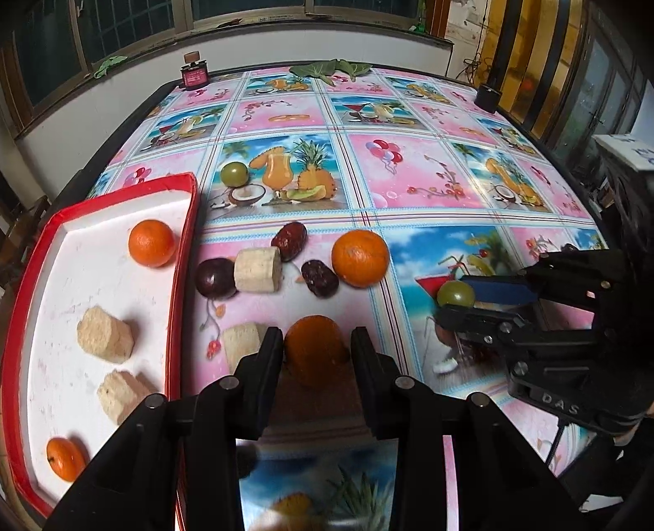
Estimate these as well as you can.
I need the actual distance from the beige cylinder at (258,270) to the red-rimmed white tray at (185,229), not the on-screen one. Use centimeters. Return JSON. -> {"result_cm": 6.1}
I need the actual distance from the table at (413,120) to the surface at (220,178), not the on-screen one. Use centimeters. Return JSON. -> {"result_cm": 28.1}
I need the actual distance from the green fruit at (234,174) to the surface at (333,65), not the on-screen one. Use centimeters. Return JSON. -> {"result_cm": 41.6}
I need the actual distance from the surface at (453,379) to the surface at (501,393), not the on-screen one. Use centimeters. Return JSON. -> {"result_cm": 4.3}
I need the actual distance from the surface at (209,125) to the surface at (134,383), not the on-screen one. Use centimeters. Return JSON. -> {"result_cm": 33.4}
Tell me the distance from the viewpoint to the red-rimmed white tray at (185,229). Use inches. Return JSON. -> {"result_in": 6.0}
